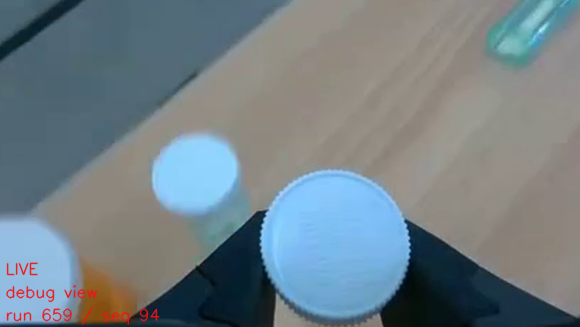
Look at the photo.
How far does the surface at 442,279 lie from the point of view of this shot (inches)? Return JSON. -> {"value_in": 2.8}
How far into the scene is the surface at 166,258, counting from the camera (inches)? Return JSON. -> {"value_in": 7.3}
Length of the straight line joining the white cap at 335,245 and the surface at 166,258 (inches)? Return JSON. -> {"value_in": 4.8}
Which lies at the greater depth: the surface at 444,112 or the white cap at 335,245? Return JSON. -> {"value": "surface at 444,112"}
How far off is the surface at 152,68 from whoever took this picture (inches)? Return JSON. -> {"value_in": 57.6}
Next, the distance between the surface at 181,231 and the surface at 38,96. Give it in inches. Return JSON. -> {"value_in": 58.5}
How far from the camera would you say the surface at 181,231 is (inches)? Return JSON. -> {"value_in": 7.5}
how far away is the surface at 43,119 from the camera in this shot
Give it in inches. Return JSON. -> {"value_in": 55.1}
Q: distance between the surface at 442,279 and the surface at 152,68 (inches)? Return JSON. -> {"value_in": 59.3}
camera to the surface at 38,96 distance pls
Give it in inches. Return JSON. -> {"value_in": 56.8}
